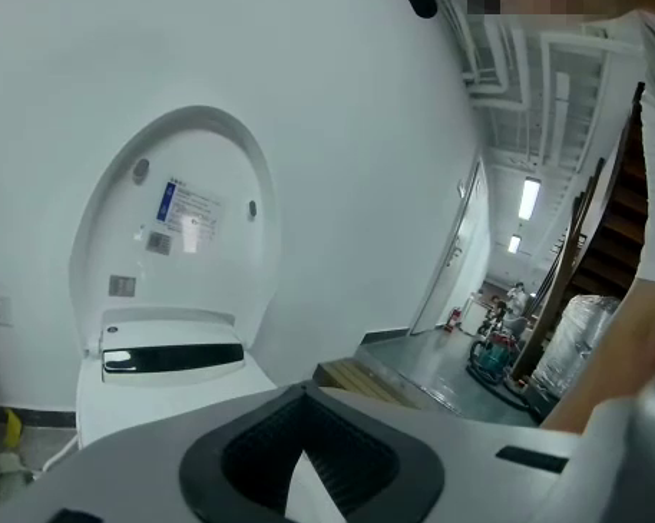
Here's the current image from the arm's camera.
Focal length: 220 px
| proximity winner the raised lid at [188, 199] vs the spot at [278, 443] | spot at [278, 443] |
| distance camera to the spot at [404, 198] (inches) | 45.8 |
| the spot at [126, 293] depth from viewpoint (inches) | 12.3 |
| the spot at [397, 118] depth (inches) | 36.5 |
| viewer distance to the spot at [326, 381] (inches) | 42.3 |
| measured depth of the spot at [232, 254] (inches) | 19.6 |
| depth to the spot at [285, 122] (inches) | 22.5 |
